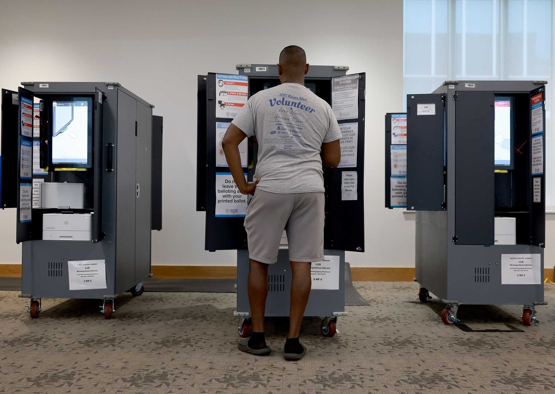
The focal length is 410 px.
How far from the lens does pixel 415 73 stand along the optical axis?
4316 millimetres

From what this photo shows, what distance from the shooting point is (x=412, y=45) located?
14.1 ft

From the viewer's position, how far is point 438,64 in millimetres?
4293

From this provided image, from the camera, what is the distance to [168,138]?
4340 millimetres

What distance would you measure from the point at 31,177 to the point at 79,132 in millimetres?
453

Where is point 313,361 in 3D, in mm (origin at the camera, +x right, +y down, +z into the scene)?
(183, 831, 2057)

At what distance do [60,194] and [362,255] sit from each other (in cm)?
289

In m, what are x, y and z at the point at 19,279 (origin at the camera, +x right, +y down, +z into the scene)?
(-2.60, 0.83, 4.10)

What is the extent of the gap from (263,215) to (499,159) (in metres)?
1.84

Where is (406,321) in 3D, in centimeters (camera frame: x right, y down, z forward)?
(89, 86, 279)

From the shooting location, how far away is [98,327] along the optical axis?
104 inches

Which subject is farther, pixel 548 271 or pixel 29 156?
pixel 548 271

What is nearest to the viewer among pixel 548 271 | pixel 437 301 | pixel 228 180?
pixel 228 180

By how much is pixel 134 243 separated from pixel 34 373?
1.41 m

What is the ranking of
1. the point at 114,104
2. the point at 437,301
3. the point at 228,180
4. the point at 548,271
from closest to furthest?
the point at 228,180 → the point at 114,104 → the point at 437,301 → the point at 548,271

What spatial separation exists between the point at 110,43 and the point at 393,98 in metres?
3.06

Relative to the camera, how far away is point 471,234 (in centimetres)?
273

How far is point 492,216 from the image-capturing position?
2717mm

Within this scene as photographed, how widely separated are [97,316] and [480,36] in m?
4.47

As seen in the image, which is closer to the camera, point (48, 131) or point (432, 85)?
point (48, 131)

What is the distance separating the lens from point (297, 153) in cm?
203

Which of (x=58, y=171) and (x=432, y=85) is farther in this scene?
(x=432, y=85)

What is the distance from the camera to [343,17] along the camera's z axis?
4.29 m
